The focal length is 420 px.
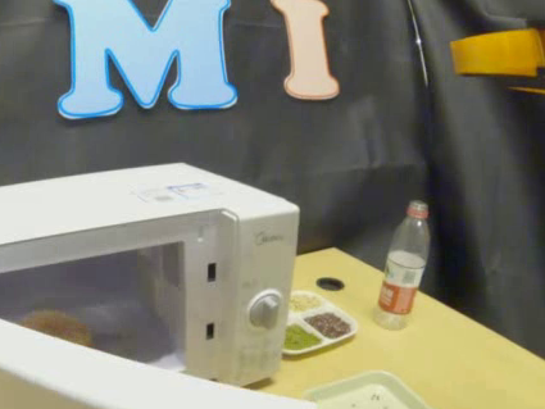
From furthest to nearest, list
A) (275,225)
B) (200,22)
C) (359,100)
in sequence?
(359,100) > (200,22) > (275,225)

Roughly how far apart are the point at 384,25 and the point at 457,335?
91.4 cm

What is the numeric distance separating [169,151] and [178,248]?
0.399 meters

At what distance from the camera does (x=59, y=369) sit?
0.143 m

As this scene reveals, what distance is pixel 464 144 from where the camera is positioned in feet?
3.367

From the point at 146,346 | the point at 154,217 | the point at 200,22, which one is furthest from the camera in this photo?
the point at 200,22

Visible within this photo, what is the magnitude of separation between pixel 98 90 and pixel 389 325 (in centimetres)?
70.1

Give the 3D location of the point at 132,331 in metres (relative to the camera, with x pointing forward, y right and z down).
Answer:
(0.531, -0.194, 0.205)

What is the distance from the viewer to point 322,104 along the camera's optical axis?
97.9 cm

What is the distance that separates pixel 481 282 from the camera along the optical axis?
1.035 meters

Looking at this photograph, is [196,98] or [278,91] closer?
[196,98]

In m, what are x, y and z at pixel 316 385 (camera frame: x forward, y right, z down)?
(0.527, 0.075, 0.281)

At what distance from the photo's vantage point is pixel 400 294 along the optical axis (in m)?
0.659

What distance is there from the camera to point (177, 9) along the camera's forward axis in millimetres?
728

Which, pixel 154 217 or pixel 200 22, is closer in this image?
pixel 154 217

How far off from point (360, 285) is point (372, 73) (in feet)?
2.071

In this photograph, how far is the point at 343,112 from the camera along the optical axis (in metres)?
1.016

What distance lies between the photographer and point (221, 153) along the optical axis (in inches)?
33.22

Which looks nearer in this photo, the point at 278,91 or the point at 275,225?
the point at 275,225

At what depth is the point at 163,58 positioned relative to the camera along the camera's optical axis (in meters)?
0.732

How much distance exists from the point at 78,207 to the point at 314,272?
60.3cm

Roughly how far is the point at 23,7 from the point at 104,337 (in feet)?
2.145

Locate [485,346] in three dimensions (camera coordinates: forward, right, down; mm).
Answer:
(636, 407, 261)
